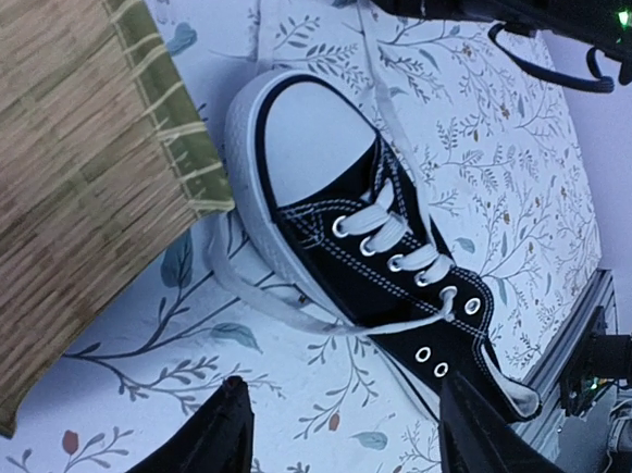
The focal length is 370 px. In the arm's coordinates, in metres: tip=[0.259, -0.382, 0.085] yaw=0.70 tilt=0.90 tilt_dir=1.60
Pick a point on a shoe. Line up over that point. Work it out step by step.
Shoe: pixel (330, 207)
Spot straight below the gripper: (236, 350)
Error right in the picture ~ 0.022 m
Error up in the picture ~ 0.063 m
Picture right, in the arm's axes = (cos(yaw), sin(yaw)) = (cos(0.70), sin(0.70)) = (0.765, 0.644)
Picture up, in the arm's axes = (-sin(yaw), cos(yaw)) = (-0.644, 0.765)
Move = error right * picture right + error up * picture up = 0.022 * (0.765, 0.644) + 0.063 * (-0.644, 0.765) = (-0.024, 0.062) m
Target = tip + move = (0.259, -0.382) + (-0.024, 0.062) = (0.235, -0.320) m
Length of the move = sqrt((-0.024)**2 + 0.062**2) = 0.066 m
Lined up to begin with (within 0.02 m)? 0.066 >= 0.02, so no
